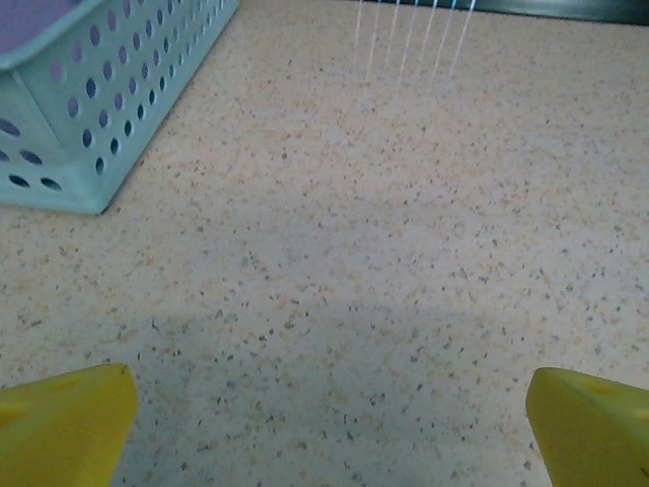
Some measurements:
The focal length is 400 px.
- the basket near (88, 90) depth along approach from the fingertips: 0.112 m
- the basket left/right of gripper: left
